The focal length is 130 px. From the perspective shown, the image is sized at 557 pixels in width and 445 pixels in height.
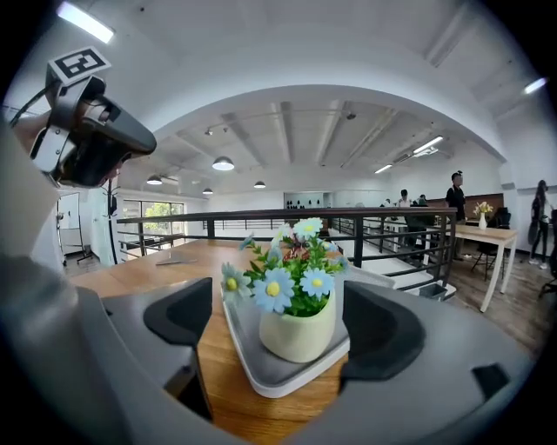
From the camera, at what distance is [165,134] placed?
140.9 cm

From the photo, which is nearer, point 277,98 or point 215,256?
point 215,256

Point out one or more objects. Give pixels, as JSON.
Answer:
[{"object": "tray", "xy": [262, 369]}, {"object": "pot", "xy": [298, 335]}]

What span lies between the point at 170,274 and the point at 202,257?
217 millimetres

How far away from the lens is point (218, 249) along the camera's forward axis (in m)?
0.80

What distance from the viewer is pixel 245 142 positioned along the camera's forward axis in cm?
447.8

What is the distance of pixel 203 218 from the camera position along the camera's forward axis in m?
1.21

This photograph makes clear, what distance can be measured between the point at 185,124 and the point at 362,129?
491.1 centimetres

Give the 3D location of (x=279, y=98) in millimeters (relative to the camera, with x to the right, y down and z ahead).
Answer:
(38, -1312, 1136)

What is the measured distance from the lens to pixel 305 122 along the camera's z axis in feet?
11.73

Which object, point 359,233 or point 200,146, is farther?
point 200,146

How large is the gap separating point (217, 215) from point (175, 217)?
61.1cm

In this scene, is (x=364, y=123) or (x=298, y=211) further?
(x=364, y=123)

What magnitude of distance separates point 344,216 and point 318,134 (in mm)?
4543

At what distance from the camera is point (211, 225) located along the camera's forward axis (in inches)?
46.68

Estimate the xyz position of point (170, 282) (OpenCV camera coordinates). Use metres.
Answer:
(-0.361, 0.215, 0.351)

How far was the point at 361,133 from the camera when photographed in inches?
142.63

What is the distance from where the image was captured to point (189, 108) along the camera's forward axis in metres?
1.15
